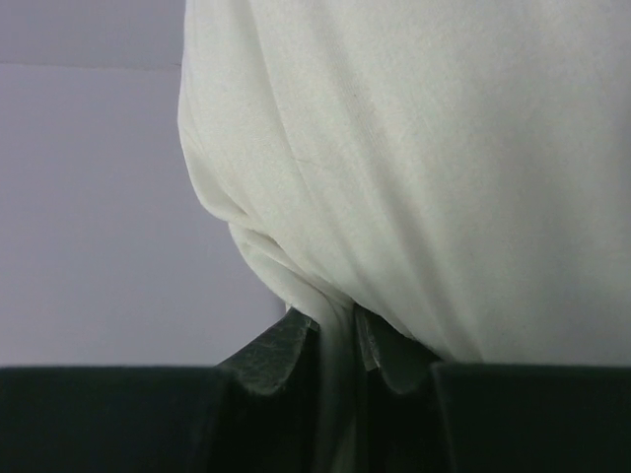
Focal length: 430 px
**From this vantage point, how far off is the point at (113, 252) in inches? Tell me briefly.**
32.7 in or so.

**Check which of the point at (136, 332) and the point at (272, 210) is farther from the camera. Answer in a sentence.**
I'd go with the point at (136, 332).

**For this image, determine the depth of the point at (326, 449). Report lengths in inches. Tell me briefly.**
4.0 in from the camera.

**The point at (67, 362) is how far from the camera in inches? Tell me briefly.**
31.9 in.

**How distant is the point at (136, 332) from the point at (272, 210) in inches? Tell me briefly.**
Looks like 32.8 in.

